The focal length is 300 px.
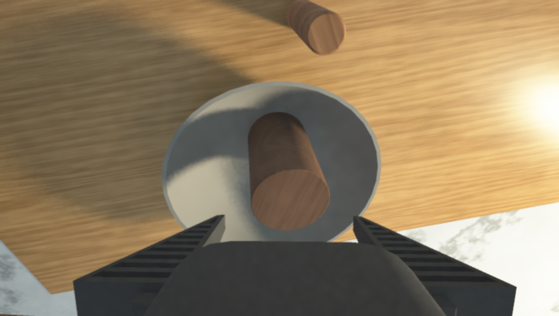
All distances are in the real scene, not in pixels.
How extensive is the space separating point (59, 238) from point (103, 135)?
14.2 cm

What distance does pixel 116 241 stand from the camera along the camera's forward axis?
326mm

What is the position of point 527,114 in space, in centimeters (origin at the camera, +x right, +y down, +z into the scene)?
(24.7, -4.4, 29.8)

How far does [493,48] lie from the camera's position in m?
0.258

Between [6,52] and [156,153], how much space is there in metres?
0.126

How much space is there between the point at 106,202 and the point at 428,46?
1.083 feet

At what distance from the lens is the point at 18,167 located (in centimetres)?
26.7

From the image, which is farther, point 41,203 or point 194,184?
point 41,203

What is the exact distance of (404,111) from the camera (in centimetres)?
28.1

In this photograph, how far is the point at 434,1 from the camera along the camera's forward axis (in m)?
0.232

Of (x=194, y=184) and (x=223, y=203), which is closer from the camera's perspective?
(x=194, y=184)

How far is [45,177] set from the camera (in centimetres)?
27.5

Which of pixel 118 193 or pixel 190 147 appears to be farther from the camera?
pixel 118 193

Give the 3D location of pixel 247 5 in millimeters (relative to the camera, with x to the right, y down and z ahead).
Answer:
(-23, -112, 219)

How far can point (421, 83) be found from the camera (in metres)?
0.268

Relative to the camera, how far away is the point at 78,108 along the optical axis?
245 mm

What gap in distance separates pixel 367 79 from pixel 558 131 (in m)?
0.226
